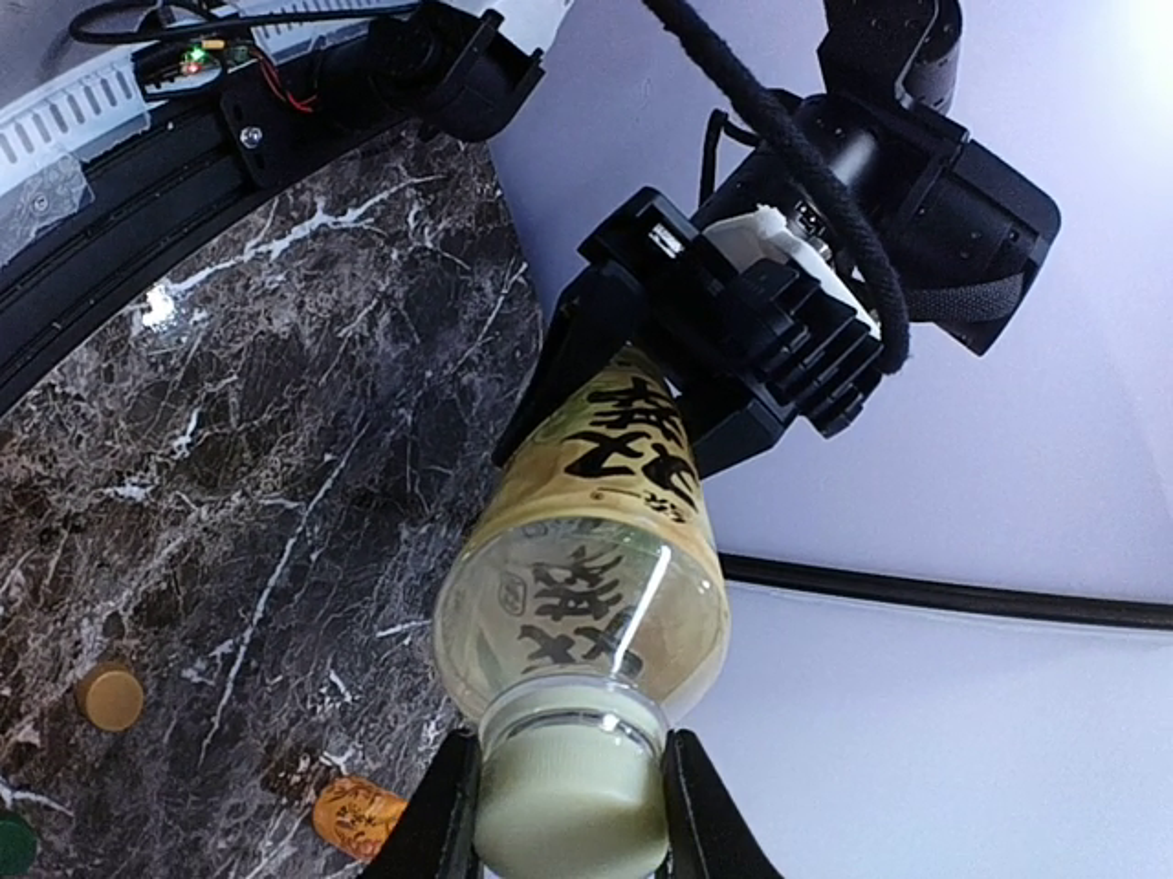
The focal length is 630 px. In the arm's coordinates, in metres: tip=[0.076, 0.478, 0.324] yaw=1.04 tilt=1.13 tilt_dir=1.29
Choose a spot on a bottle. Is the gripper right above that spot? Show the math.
Bottle: at (580, 636)
Where the gripper would land: (17, 489)
Error right in the picture ≈ 0.014 m
Error up in the picture ≈ 0.015 m (measured in the arm's xy plane; from this camera angle, the point appears below the landing spot)
Picture right, in the arm's axes = (cos(yaw), sin(yaw)) = (cos(1.04), sin(1.04)) = (0.506, 0.862)
Picture up, in the arm's axes = (-sin(yaw), cos(yaw)) = (-0.862, 0.506)
Move = error right × picture right + error up × picture up = 0.014 × (0.506, 0.862) + 0.015 × (-0.862, 0.506) = (-0.006, 0.020) m
Goal = tip + move = (0.076, 0.478) + (-0.006, 0.020) = (0.070, 0.498) m
Distance to move = √((-0.006)² + 0.020²) = 0.021 m
Lined up (within 0.02 m)? 0.021 ≥ 0.02, so no
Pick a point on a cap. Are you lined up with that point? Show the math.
Cap: at (572, 788)
Where the gripper would land: (17, 489)
Error right in the picture ≈ -0.017 m (measured in the arm's xy plane; from this camera angle, the point appears right of the landing spot)
Error up in the picture ≈ 0.011 m (measured in the arm's xy plane; from this camera angle, the point appears below the landing spot)
Picture right, in the arm's axes = (cos(yaw), sin(yaw)) = (cos(1.04), sin(1.04)) = (0.506, 0.862)
Picture up, in the arm's axes = (-sin(yaw), cos(yaw)) = (-0.862, 0.506)
Move = error right × picture right + error up × picture up = -0.017 × (0.506, 0.862) + 0.011 × (-0.862, 0.506) = (-0.018, -0.009) m
Goal = tip + move = (0.076, 0.478) + (-0.018, -0.009) = (0.058, 0.469) m
Distance to move = √((-0.018)² + (-0.009)²) = 0.02012 m
Lined up (within 0.02 m)? 0.02012 ≥ 0.02, so no
